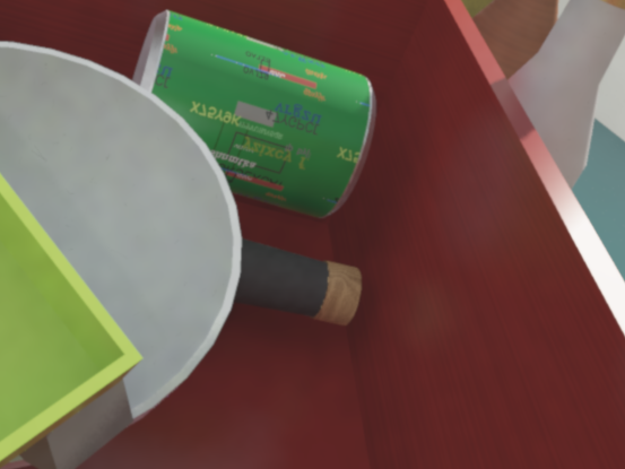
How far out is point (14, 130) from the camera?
1.279 ft

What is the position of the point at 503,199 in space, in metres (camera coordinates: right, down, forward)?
(0.076, -0.014, 0.372)

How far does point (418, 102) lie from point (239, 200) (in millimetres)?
144

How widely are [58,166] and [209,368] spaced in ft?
0.410

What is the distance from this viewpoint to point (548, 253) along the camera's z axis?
12.97 inches

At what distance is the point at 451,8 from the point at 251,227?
0.577 ft

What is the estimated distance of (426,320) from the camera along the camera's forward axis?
0.414m

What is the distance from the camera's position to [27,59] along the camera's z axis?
0.377 meters

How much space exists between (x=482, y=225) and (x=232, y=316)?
159 mm

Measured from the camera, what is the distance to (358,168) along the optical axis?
1.425ft

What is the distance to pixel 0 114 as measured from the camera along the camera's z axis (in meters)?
0.387

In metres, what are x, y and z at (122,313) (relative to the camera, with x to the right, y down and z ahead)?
(-0.076, 0.032, 0.369)

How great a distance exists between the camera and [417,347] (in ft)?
1.367

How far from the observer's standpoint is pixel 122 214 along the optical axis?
1.276 ft
